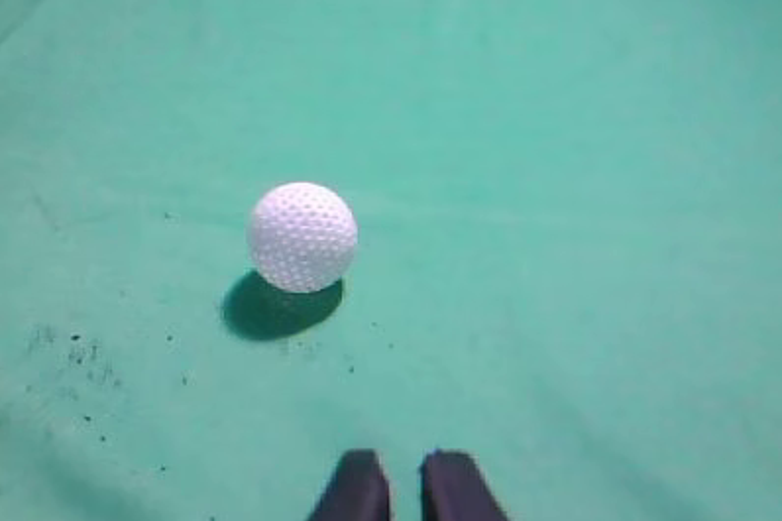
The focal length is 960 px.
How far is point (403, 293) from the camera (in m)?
0.35
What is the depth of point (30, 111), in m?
0.46
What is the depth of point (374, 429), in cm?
29.8
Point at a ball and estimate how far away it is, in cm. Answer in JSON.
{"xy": [305, 234], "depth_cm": 32.8}
